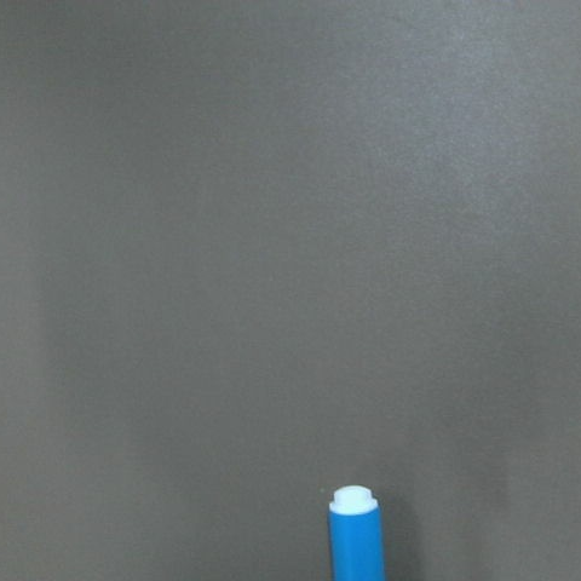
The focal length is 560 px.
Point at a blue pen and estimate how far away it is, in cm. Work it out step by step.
Pixel: (354, 511)
Edge pixels: (331, 535), (380, 532)
Apparent size = sqrt((380 - 331)^2 + (535 - 532)^2) = 49 px
Physical size ≈ 1.4 cm
Distance from the camera = focal length * physical size / apparent size = 560 * 1.4 / 49 = 16.0 cm
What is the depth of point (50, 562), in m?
0.175
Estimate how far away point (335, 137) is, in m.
0.186
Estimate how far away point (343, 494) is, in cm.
16.2
